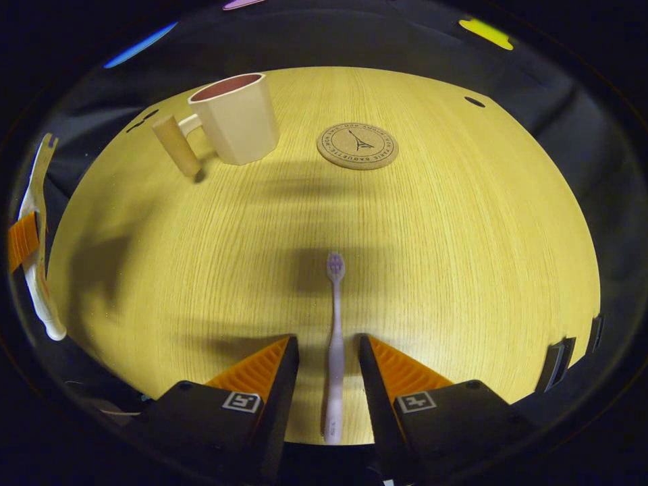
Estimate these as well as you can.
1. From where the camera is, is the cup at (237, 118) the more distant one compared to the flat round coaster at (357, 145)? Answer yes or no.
No
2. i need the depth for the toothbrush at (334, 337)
0.149 meters
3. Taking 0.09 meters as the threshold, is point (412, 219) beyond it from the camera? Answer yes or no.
Yes
